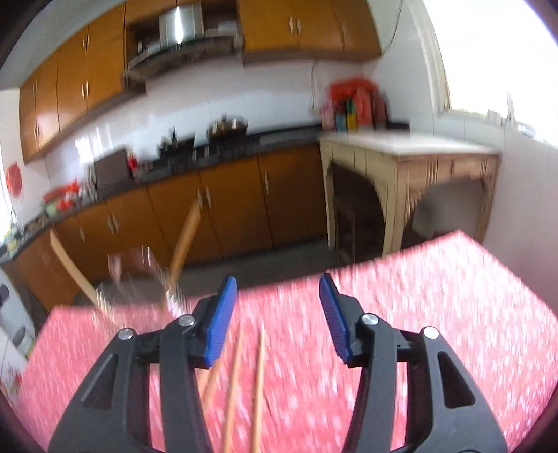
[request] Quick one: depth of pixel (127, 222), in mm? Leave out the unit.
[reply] 1222
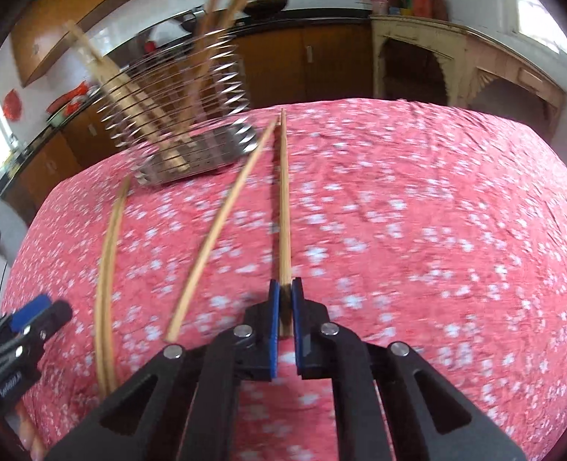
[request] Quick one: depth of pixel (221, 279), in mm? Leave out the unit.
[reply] 138
